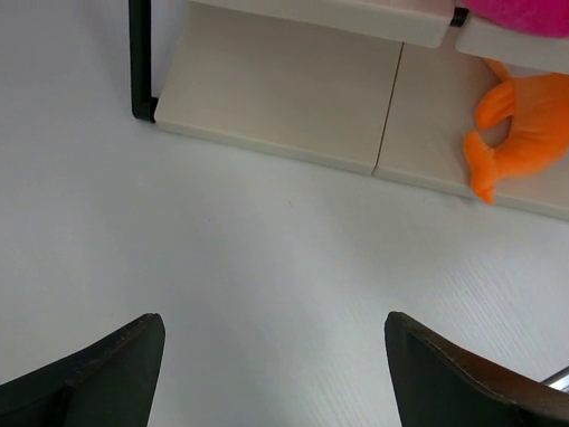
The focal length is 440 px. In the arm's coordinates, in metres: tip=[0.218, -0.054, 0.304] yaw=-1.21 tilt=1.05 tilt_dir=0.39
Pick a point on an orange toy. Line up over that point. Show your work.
Orange toy: pixel (550, 106)
Spot straight below the gripper: (290, 340)
Offset right in the picture: about 0.232 m
Offset up in the picture: about 0.201 m
Picture right, in the arm's axes = (cos(yaw), sin(yaw)) = (cos(-1.21), sin(-1.21)) = (0.353, -0.936)
Picture up, in the arm's axes = (-sin(yaw), cos(yaw)) = (0.936, 0.353)
Move = offset right * picture right + offset up * picture up = 0.232 * (0.353, -0.936) + 0.201 * (0.936, 0.353) = (0.270, -0.146) m
Target = tip + move = (0.218, -0.054) + (0.270, -0.146) = (0.488, -0.200) m
Distance to move = sqrt(0.270^2 + (-0.146)^2) = 0.307 m
Lined up already (within 0.02 m)? 0.307 >= 0.02, so no
